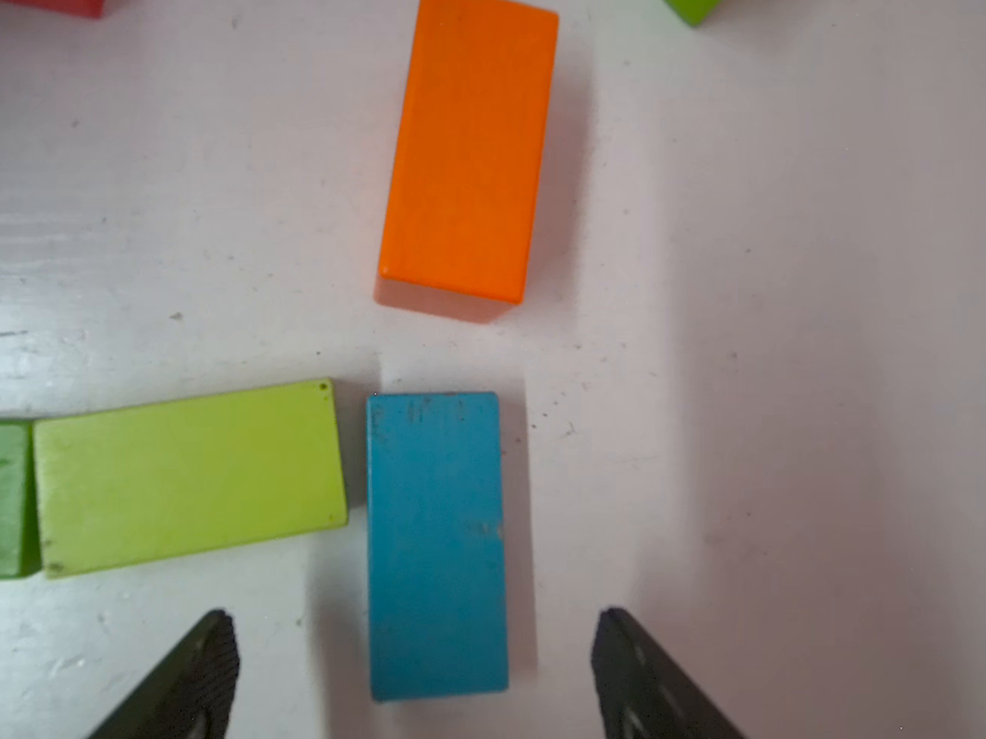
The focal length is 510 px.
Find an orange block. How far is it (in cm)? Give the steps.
Position in the image: (466, 146)
Edges: (399, 132), (543, 153)
Size in pixels = √((543 − 399)² + (153 − 132)²) = 146 px
True size ≈ 2.9 cm
Depth = focal length × true size ÷ size in pixels = 510 × 2.9 ÷ 146 = 10.1 cm
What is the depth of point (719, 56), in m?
0.145
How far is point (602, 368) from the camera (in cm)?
13.2
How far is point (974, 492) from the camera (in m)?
0.142
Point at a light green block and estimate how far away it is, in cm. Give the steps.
Position in the image: (191, 476)
Edges: (37, 500), (341, 456)
Size in pixels = √((341 − 37)² + (500 − 456)²) = 307 px
True size ≈ 6.0 cm
Depth = focal length × true size ÷ size in pixels = 510 × 6.0 ÷ 307 = 10.0 cm
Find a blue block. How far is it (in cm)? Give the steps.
Position in the image: (436, 540)
Edges: (367, 548), (504, 543)
Size in pixels = √((504 − 367)² + (548 − 543)²) = 137 px
True size ≈ 2.9 cm
Depth = focal length × true size ÷ size in pixels = 510 × 2.9 ÷ 137 = 10.8 cm
